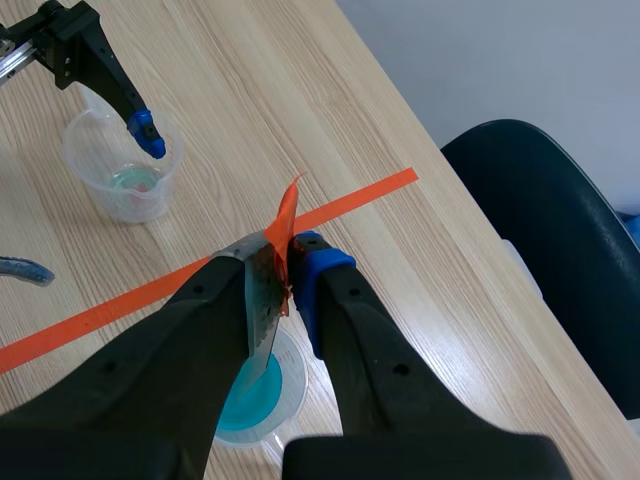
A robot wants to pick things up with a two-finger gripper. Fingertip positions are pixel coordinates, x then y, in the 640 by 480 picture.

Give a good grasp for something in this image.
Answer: [[122, 229], [133, 185]]

